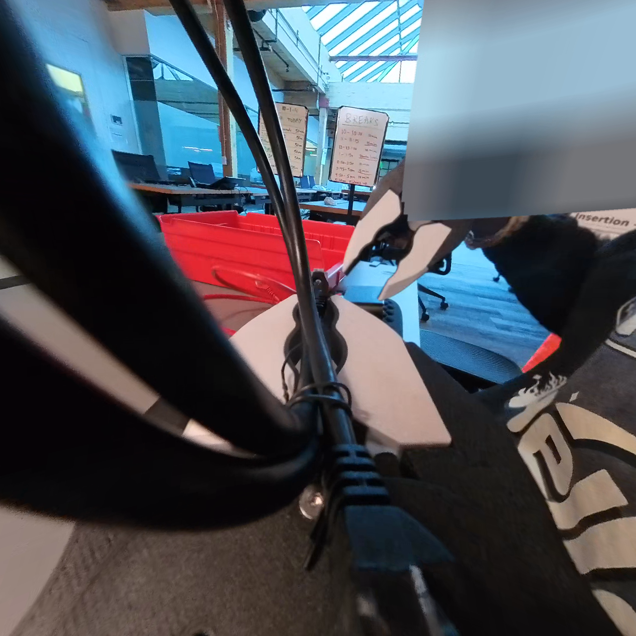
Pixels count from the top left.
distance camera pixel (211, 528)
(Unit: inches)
The camera is 2 in from pixel (211, 528).

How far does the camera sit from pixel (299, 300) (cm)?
That's 10 cm.

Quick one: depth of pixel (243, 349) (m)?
Roughly 0.09 m.

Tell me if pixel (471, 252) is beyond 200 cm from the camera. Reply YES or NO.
YES

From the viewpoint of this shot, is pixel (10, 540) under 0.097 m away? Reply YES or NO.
NO

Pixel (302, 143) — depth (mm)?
1392 mm from the camera.

